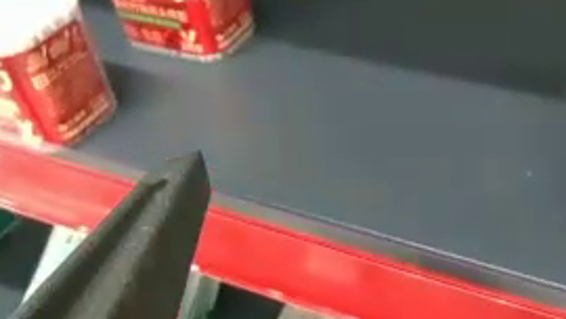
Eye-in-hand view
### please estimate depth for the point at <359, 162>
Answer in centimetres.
Roughly 36.7 centimetres

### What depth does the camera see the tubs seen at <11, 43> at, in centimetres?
Roughly 37.2 centimetres

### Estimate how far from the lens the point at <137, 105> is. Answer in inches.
Roughly 17.2 inches

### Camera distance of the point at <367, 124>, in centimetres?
Roughly 39.2 centimetres

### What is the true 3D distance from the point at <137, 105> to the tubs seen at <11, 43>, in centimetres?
Roughly 8.4 centimetres

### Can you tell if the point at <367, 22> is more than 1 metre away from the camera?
Nope

